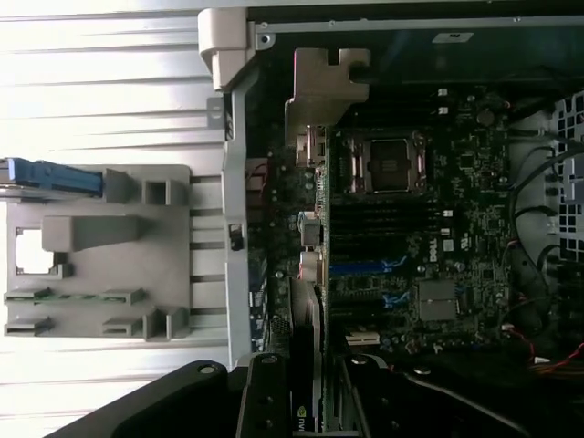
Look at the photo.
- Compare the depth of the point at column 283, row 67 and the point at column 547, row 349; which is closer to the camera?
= point at column 283, row 67
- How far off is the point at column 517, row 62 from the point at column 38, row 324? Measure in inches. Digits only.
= 23.3
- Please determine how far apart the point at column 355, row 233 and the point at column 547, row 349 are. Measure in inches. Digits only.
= 9.7
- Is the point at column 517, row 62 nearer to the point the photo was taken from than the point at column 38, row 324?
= Yep
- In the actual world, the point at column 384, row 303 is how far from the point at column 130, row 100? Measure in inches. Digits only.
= 15.2
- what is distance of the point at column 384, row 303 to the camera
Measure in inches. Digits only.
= 16.1
